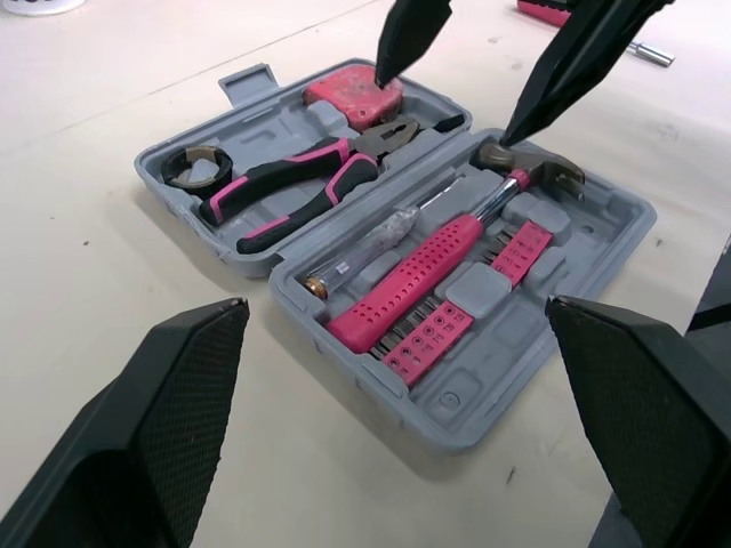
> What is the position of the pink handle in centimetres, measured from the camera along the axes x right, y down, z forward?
(0.3, 1.9, 19.9)
